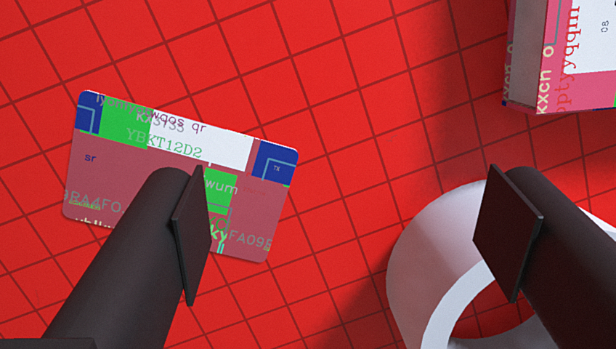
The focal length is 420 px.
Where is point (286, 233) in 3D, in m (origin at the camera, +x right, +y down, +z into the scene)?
(-0.009, 0.025, 0.182)

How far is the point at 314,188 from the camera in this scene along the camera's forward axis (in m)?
0.176

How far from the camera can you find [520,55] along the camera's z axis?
15.7cm

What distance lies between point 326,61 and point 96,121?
3.58 inches

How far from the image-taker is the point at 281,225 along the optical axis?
18.1 cm

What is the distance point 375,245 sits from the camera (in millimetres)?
187

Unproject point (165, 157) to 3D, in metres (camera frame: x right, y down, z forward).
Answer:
(-0.057, -0.007, 0.166)

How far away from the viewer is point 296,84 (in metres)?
0.161

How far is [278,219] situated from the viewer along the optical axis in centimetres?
17.9

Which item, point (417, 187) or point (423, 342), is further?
point (417, 187)

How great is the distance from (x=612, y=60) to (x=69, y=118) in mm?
196

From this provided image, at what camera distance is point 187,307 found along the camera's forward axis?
19.1 cm

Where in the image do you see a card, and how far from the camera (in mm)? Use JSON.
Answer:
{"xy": [165, 139], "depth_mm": 164}

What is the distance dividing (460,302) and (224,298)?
0.338ft

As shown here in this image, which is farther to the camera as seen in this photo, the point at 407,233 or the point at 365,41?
the point at 407,233

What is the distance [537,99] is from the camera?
0.146m

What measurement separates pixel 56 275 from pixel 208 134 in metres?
0.093

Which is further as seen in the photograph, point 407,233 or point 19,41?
point 407,233
